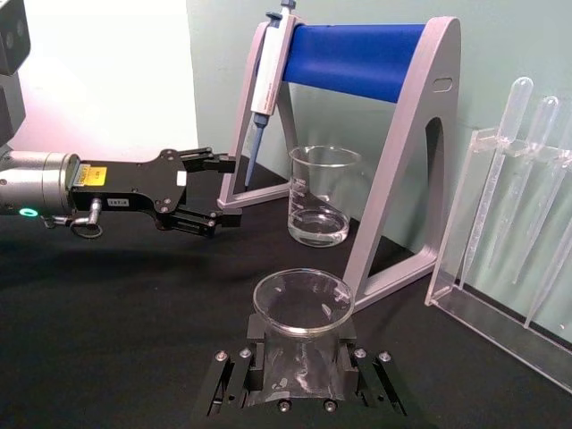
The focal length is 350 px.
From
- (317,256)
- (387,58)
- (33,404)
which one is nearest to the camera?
(33,404)

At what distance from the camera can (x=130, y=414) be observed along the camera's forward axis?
0.254 meters

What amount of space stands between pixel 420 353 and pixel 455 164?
207 millimetres

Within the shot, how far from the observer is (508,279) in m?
0.376

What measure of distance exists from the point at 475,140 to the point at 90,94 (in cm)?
93.4

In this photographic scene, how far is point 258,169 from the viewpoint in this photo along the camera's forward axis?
74.7cm

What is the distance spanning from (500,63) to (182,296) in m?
0.396

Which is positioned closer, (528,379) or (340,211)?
(528,379)

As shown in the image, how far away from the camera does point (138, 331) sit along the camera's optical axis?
1.069ft

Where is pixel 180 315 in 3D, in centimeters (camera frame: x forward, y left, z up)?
(34.7, 10.3, -9.9)

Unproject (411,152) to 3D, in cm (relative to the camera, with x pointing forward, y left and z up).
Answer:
(31.7, -11.5, 5.6)

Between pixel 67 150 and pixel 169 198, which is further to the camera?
pixel 67 150

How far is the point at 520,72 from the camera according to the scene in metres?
0.327

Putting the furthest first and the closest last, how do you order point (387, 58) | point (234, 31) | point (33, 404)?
1. point (234, 31)
2. point (387, 58)
3. point (33, 404)

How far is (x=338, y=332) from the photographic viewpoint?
0.146 meters

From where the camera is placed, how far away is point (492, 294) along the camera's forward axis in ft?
1.295

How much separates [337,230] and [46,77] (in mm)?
827

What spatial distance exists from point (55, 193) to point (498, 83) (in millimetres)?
423

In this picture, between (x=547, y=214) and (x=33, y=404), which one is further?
(x=547, y=214)

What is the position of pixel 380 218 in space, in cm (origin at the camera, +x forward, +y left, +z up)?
(33.0, -9.0, -0.3)

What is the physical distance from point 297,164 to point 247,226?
13.4 centimetres

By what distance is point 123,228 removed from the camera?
0.498m

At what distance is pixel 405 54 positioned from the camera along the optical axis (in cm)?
31.4
